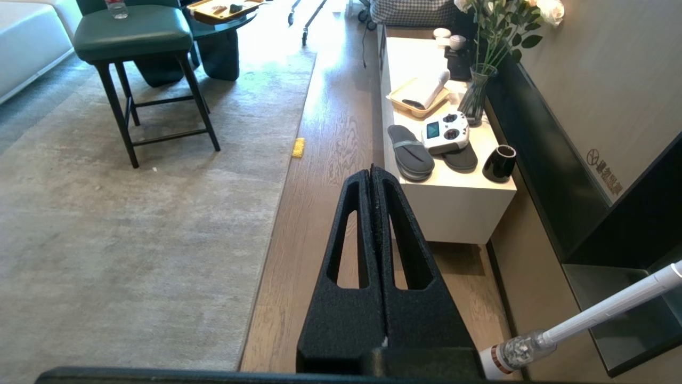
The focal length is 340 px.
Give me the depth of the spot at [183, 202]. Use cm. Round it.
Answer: 151 centimetres
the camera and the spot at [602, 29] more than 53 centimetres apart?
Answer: yes
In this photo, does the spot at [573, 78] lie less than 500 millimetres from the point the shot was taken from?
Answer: no
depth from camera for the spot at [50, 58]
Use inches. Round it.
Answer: 80 inches
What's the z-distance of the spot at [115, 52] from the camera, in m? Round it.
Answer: 1.28 metres
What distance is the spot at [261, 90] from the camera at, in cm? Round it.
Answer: 220 centimetres
